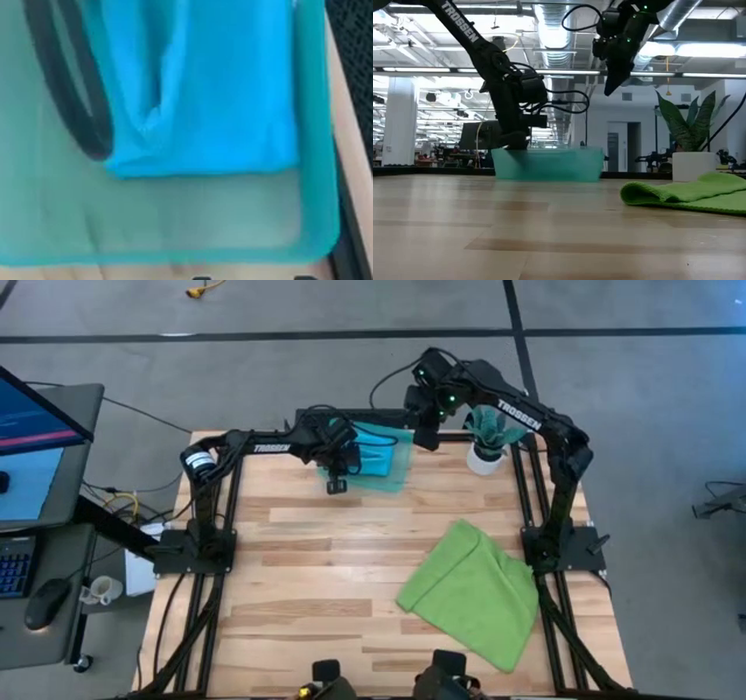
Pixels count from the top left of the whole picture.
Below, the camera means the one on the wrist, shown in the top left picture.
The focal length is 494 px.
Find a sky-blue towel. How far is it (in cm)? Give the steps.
Pixel: (220, 72)
Edges: (98, 57), (292, 51)
Span in the image = √((292 - 98)² + (57 - 51)²) = 194 px
Actual span ≈ 12.3 cm
Distance from the camera = focal length · actual span / span in the image = 494 · 12.3 / 194 = 31.3 cm
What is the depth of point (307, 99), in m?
0.320
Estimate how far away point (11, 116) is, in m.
0.323
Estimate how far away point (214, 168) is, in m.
0.310
